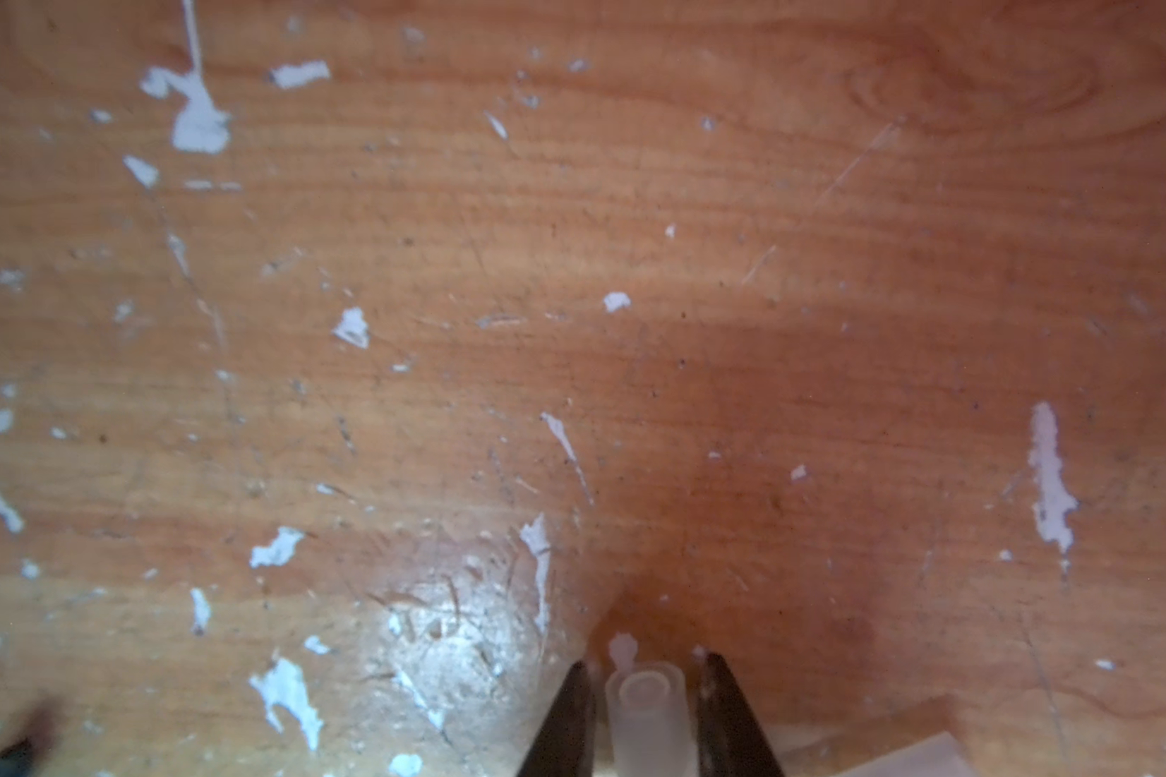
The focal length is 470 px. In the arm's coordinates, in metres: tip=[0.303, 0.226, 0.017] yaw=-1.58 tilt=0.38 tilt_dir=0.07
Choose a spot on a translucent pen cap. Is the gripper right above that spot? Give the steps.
Translucent pen cap: pixel (651, 732)
Where the gripper would land: (643, 680)
Error right in the image ≈ 0.001 m
Error up in the image ≈ -0.009 m
Image right, in the arm's axes = (cos(yaw), sin(yaw)) = (cos(-1.58), sin(-1.58)) = (-0.009, -1.000)
Image up, in the arm's axes = (-sin(yaw), cos(yaw)) = (1.000, -0.009)
Move = error right * image right + error up * image up = 0.001 * (-0.009, -1.000) + (-0.009) * (1.000, -0.009) = (-0.009, -0.001) m
Goal = tip + move = (0.303, 0.226) + (-0.009, -0.001) = (0.294, 0.225) m
Distance to move = sqrt((-0.009)^2 + (-0.001)^2) = 0.009 m
Lined up (within 0.02 m)? 0.009 < 0.02, so yes
